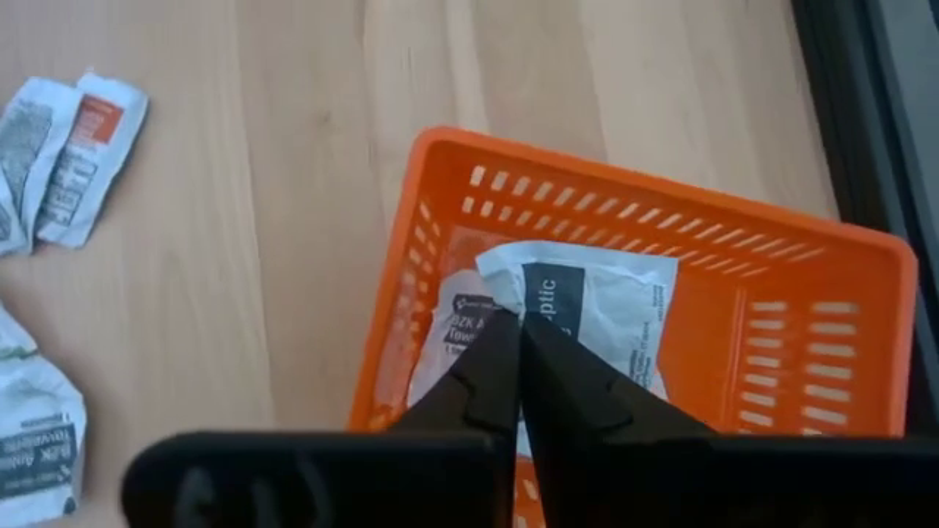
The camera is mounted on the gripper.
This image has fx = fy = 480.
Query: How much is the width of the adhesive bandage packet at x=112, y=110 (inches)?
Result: Just about 0.8in.
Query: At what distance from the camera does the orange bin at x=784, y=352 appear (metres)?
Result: It's roughly 0.174m from the lens.
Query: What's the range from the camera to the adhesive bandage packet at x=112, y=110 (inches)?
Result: Estimated at 6.9in.
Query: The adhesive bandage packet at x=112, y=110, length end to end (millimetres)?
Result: I'd say 64mm.
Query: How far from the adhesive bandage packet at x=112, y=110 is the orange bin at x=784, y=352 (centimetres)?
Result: 26.4cm or so.
